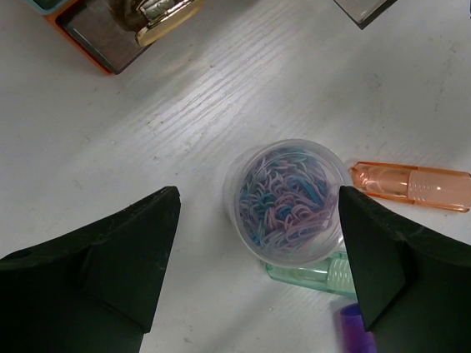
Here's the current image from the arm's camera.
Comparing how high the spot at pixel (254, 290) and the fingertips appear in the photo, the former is lower.
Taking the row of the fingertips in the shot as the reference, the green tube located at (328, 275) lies below it.
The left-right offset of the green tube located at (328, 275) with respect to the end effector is 4.1 cm right.
